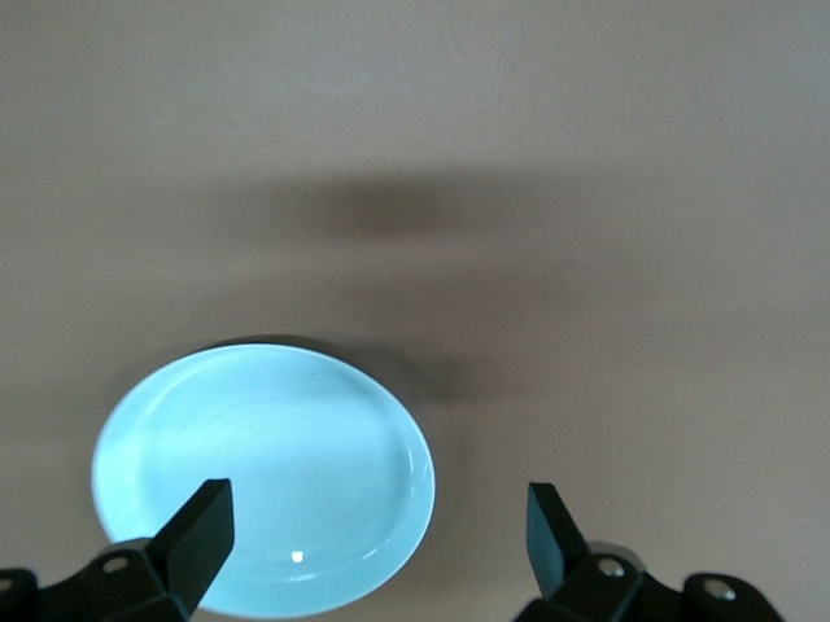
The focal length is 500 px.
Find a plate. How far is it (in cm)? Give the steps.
Position in the image: (324, 456)
Opposite edges: (140, 383), (395, 573)
Size in pixels = √((395 - 140)² + (573 - 383)²) = 318 px
True size ≈ 18.7 cm
Distance = focal length · true size / size in pixels = 500 · 18.7 / 318 = 29.4 cm
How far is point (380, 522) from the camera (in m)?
0.31
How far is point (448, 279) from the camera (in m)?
0.26
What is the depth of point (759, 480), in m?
0.32
